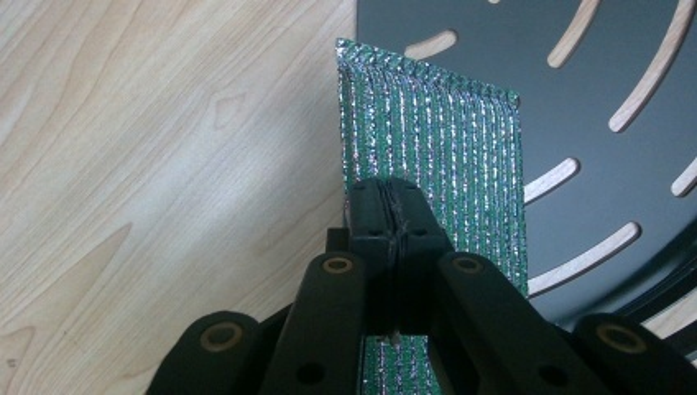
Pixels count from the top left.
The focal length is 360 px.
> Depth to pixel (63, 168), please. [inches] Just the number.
7
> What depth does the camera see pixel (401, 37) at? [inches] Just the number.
6
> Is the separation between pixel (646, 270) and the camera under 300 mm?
yep
